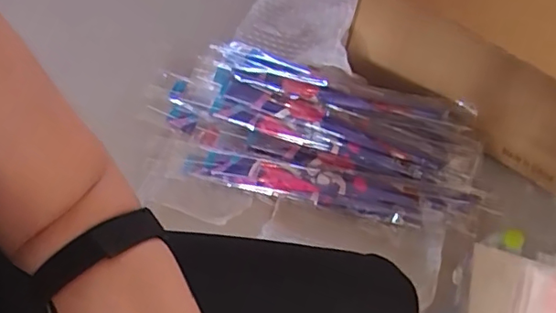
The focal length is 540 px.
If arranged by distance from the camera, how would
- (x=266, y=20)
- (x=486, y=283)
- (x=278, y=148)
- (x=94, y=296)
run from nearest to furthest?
(x=94, y=296) < (x=486, y=283) < (x=278, y=148) < (x=266, y=20)

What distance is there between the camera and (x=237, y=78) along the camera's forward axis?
1214 mm

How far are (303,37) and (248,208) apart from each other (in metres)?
0.485

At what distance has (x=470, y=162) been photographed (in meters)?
1.193

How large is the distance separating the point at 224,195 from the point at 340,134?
0.284m

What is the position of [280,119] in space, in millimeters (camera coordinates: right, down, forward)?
(5, -82, 1186)

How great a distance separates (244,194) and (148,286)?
0.818 m

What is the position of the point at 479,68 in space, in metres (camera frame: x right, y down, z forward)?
(0.413, -0.181, 1.110)

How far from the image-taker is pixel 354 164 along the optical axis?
3.845 ft

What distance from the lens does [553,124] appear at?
3.660 ft

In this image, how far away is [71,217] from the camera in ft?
1.042

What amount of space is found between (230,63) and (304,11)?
0.988ft

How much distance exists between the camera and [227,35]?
141.0cm

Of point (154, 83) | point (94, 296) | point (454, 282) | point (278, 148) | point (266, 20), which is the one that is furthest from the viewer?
point (266, 20)

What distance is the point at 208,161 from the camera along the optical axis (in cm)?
115.0

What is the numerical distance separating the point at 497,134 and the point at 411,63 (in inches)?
10.32

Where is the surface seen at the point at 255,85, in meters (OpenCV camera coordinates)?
(-0.050, -0.158, 1.202)

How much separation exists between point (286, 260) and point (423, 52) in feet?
2.407

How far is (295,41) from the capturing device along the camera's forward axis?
1368mm

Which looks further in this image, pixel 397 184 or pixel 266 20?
pixel 266 20

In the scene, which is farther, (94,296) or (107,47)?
(107,47)

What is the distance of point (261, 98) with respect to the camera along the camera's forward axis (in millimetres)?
1197
